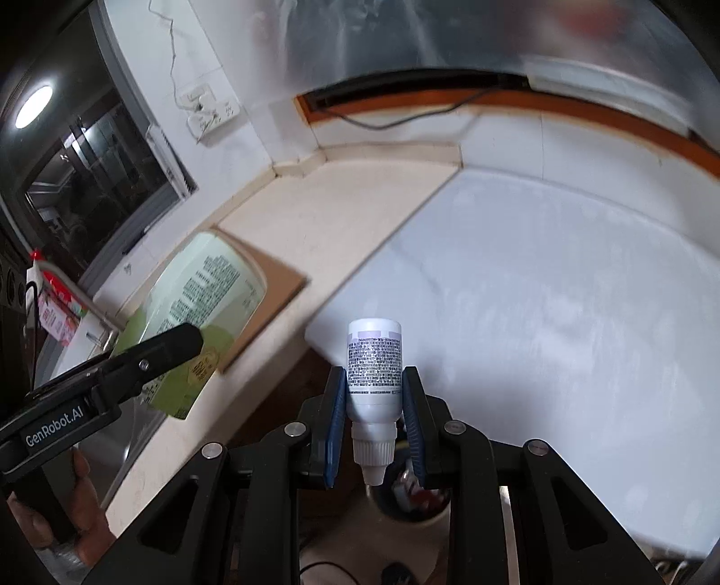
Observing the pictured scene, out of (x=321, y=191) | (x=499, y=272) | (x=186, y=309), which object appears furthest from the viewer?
(x=321, y=191)

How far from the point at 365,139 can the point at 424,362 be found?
1.807 ft

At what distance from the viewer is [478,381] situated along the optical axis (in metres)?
0.21

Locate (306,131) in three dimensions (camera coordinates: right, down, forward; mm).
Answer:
(-172, -478, 653)

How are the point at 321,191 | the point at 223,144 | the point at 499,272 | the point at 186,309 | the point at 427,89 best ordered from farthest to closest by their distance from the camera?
the point at 223,144 → the point at 321,191 → the point at 427,89 → the point at 499,272 → the point at 186,309

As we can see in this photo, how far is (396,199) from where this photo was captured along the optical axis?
409 mm

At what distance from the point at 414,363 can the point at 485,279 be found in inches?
4.65

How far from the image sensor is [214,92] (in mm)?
543

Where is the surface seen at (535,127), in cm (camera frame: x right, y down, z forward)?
(25.5, -26.8, 30.0)

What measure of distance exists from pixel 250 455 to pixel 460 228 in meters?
0.33

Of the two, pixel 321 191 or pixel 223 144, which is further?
pixel 223 144

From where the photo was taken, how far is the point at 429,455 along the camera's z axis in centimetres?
6.8

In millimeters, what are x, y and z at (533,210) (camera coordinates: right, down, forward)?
(224, -125, 313)

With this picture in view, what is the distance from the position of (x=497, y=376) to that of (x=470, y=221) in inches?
8.26

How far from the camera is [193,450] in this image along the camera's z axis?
0.23 m

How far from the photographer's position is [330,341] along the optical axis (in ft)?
0.92

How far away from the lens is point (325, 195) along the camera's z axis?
0.49 meters

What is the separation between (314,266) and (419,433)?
309 mm

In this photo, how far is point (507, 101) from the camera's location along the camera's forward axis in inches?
11.78

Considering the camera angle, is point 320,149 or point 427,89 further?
point 320,149

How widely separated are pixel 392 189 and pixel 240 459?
0.44 m

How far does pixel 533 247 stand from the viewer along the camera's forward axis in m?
0.28

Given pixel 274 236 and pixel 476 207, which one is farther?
pixel 274 236
